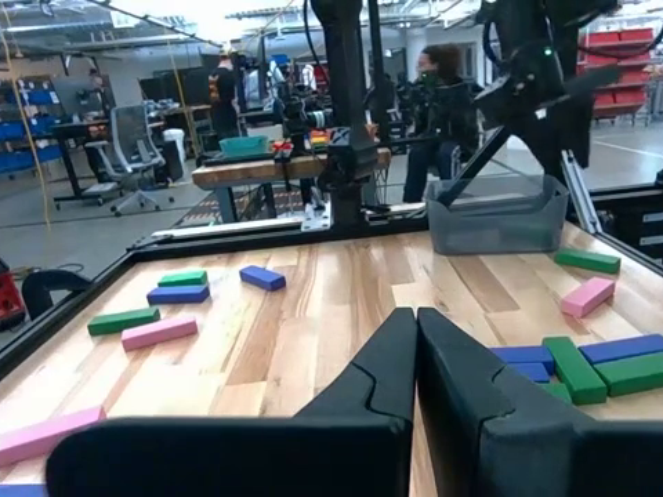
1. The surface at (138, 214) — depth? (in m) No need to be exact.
4.75 m.
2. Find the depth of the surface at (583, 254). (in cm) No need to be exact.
54 cm.
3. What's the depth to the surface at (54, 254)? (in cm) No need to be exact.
379 cm.
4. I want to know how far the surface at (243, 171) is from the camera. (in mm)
1771 mm.
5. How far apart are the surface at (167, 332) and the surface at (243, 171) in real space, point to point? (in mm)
1327 mm.
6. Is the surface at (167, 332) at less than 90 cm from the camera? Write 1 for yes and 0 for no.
1
